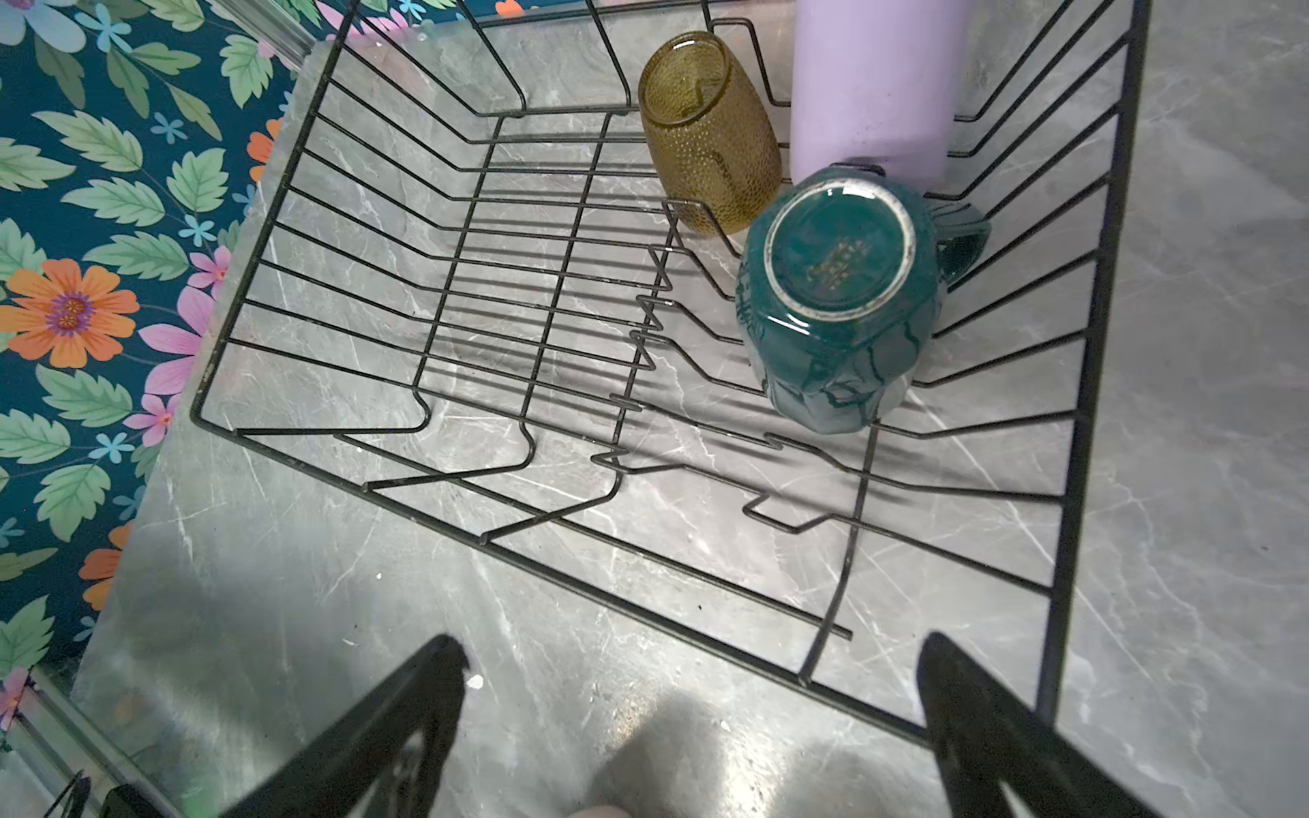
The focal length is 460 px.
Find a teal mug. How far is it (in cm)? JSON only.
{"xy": [856, 253], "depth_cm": 14.6}
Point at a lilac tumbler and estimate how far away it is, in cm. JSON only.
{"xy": [879, 52], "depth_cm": 15.4}
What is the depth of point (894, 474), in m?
0.257
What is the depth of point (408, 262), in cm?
42.4
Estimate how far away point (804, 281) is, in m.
0.149
